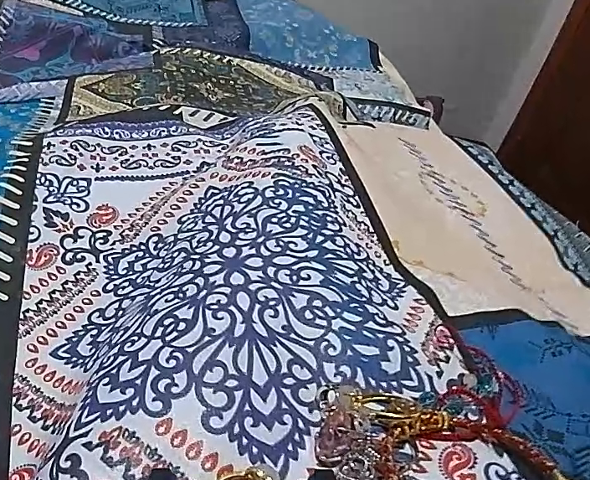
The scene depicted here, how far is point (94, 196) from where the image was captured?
0.807 ft

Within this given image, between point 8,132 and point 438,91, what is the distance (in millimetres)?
1966

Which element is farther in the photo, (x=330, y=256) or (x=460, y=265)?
(x=460, y=265)

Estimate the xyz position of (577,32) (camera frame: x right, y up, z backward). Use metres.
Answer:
(1.153, 0.916, -1.776)

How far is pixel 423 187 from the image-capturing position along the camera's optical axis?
0.34m

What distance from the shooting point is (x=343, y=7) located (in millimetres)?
1604

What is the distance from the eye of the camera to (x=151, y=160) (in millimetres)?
275

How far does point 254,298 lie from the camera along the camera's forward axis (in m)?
0.17

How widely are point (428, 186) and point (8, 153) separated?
0.26m

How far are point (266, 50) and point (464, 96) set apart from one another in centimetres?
164.2

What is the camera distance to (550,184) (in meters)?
1.93

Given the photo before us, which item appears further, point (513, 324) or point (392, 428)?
point (513, 324)

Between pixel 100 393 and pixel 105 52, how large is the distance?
550mm

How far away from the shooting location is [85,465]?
0.359ft

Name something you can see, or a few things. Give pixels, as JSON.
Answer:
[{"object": "tangled bracelets", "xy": [453, 479]}]

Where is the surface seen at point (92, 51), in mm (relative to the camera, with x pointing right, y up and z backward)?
(-234, 241, -565)

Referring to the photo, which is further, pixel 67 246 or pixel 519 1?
pixel 519 1

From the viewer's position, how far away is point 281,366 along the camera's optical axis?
0.15 metres
